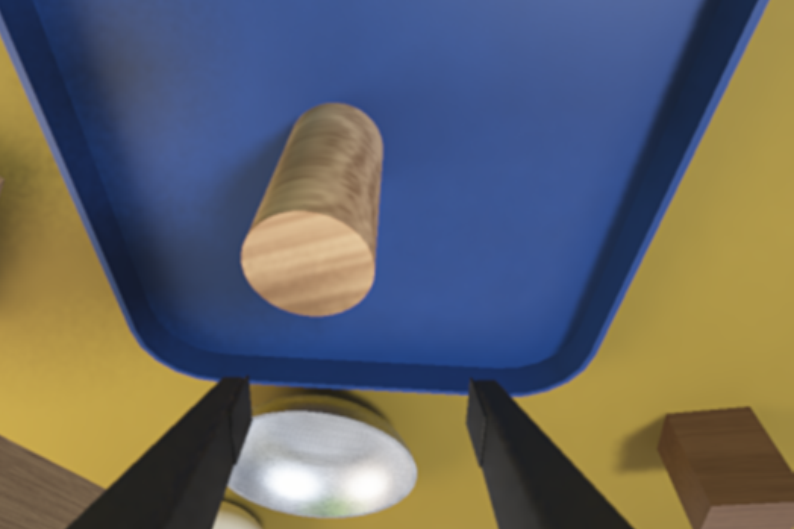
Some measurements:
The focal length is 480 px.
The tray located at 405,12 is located 5 inches from the end effector's fingertips.
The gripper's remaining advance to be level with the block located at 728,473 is 4 inches.
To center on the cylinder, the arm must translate left.
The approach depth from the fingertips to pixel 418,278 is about 5 inches.
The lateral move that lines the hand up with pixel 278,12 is 1 inch to the left.
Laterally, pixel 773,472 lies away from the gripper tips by 9 inches to the right.
